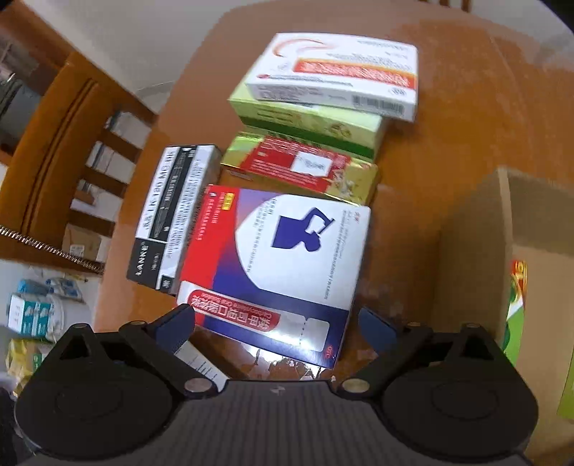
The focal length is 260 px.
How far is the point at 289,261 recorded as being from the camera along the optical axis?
0.588 feet

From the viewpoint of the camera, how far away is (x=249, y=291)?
181mm

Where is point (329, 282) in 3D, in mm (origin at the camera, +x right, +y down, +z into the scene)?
(33, 25, 166)

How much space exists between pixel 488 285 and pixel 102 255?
165.5 cm

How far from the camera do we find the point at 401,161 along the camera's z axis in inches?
8.04

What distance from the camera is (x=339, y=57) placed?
0.522 feet

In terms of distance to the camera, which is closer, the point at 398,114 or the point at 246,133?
the point at 398,114

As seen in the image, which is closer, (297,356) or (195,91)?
(297,356)

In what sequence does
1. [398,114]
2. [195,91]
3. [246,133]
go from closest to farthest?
[398,114]
[246,133]
[195,91]

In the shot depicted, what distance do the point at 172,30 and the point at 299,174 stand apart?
4.418 feet

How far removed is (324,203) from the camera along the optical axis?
184 mm

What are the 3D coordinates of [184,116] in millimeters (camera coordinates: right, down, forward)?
(-118, -162, 296)

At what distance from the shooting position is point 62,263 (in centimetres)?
34.4

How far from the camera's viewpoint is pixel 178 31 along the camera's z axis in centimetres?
93.3

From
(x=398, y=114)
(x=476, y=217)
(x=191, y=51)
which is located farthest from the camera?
(x=191, y=51)

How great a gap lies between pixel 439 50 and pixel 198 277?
1.233 feet

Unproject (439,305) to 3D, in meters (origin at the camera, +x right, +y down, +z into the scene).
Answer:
(0.113, 0.043, 0.158)

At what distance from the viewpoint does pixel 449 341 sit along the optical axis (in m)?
0.07

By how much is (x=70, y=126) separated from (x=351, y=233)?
1.578ft

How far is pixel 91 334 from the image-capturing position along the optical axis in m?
0.07

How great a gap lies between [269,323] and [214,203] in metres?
0.10

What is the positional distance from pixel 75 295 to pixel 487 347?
175.1cm

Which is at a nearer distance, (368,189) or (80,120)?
(368,189)
